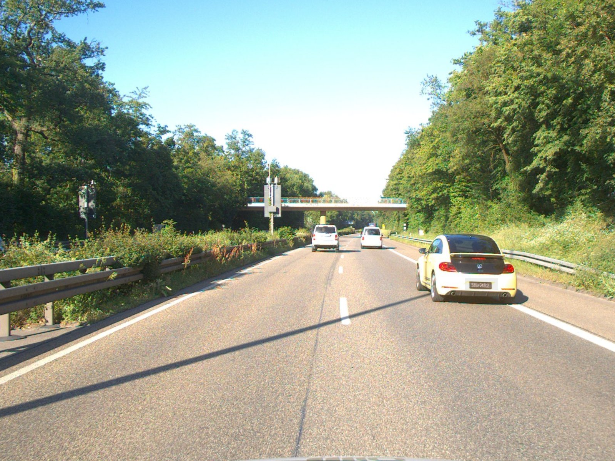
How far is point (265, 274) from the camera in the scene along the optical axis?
65.8 ft

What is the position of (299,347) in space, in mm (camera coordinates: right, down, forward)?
(-108, 1454, 8122)

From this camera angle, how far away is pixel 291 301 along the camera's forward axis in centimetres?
1305

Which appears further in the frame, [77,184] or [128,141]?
[128,141]

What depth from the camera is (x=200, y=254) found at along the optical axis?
19264 millimetres

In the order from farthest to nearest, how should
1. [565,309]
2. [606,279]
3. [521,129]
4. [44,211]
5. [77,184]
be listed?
[77,184]
[44,211]
[521,129]
[606,279]
[565,309]

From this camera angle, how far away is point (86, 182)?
1853 inches

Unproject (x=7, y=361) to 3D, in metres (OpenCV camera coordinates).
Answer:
(-3.39, 1.41, 7.11)

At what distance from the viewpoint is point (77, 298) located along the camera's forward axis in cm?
1069

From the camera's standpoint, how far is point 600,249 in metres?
17.4

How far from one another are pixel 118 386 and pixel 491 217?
41365 mm

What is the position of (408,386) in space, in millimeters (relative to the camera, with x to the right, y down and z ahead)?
(1011, 1486, 6191)

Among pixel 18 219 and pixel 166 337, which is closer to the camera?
pixel 166 337

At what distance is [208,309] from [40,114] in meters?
39.8

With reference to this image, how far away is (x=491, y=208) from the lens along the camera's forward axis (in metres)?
45.7

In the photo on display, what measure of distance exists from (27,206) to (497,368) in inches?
1646

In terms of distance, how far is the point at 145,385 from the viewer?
600 centimetres

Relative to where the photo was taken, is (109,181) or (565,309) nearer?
(565,309)

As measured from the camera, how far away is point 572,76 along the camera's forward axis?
71.0 ft

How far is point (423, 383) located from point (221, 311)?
5.88 meters

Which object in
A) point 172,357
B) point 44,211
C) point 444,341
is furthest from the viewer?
point 44,211

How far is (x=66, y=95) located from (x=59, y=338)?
1377 inches

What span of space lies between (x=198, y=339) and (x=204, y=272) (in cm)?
993
